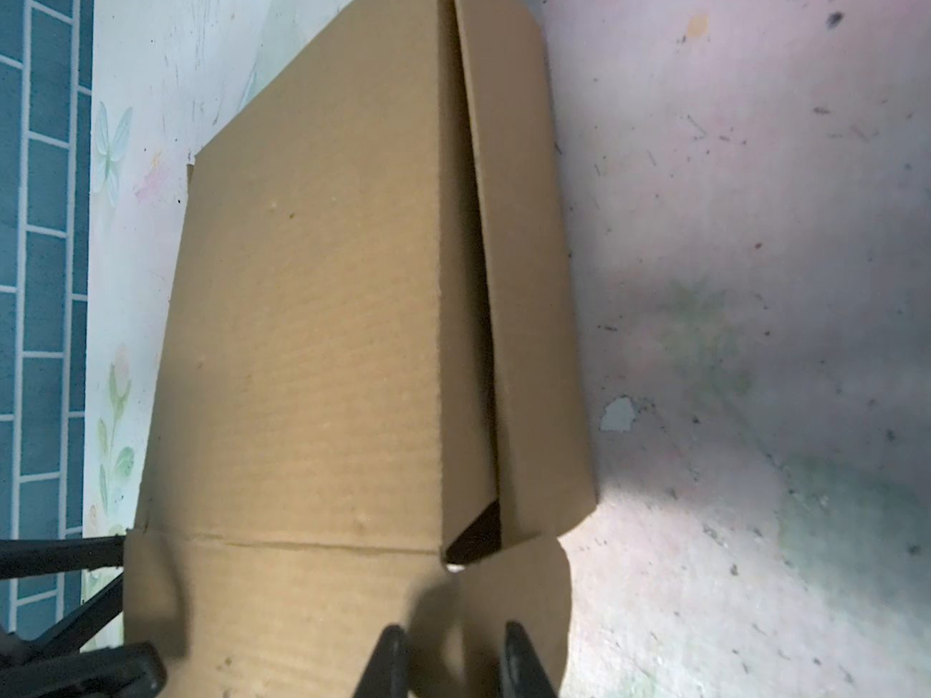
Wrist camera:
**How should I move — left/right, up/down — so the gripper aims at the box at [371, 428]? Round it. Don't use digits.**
left: two centimetres and up: three centimetres

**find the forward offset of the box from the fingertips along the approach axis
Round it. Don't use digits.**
three centimetres

